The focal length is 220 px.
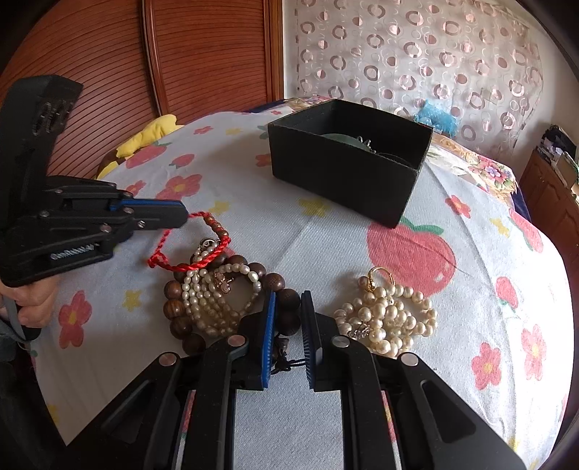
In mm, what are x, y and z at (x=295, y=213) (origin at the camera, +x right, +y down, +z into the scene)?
(6, -24, 179)

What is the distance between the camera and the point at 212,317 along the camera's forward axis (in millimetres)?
119

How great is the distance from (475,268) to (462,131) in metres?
1.99

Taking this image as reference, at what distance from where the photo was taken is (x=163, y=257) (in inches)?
5.89

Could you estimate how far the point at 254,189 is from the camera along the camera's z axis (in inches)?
7.92

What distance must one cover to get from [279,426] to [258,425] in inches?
0.41

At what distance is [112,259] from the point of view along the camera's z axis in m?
0.15

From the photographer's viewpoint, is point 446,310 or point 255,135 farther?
point 255,135

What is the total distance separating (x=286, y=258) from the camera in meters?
0.15

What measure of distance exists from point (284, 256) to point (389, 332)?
0.08 m

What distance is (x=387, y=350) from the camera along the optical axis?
0.10 metres

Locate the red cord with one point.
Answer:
(188, 246)

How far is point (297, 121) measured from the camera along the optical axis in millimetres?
196

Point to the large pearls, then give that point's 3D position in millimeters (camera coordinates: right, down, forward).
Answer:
[387,315], at (53, 38, 106)

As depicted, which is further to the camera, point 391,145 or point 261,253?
point 391,145

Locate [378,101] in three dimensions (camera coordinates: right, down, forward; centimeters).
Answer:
(79.4, -125.7, 156.5)

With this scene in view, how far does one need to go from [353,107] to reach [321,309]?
0.23 m

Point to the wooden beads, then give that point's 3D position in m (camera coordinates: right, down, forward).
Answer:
(279,286), at (-0.005, 0.024, 0.127)

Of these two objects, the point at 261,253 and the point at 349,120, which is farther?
the point at 349,120

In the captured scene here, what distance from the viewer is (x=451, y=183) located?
0.696ft
